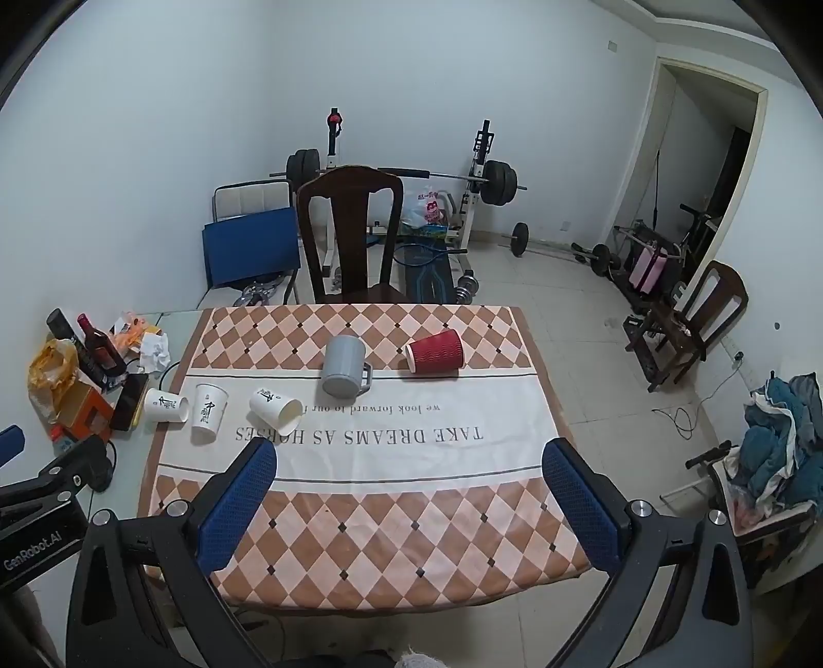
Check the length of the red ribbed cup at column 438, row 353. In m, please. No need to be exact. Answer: 0.11 metres
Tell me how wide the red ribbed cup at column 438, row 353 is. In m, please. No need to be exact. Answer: 0.08 metres
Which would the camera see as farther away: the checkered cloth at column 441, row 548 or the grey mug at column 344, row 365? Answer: the grey mug
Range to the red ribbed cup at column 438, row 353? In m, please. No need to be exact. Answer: 0.64 metres
